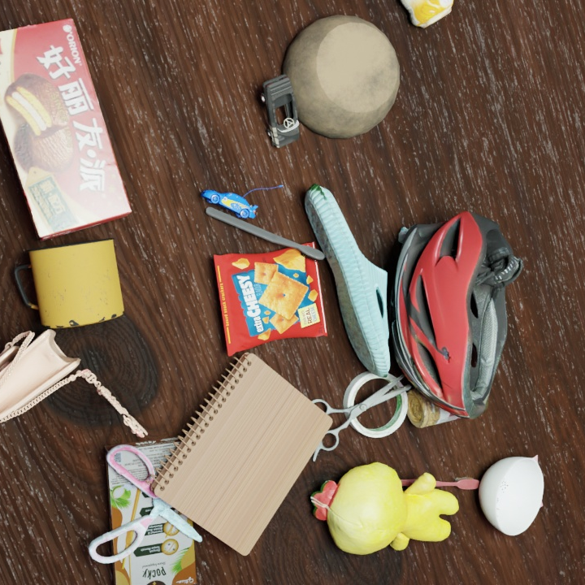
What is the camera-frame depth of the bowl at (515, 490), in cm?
110.0
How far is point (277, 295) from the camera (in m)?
0.966
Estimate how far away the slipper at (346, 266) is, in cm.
98.8
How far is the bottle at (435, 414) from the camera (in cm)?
106.7
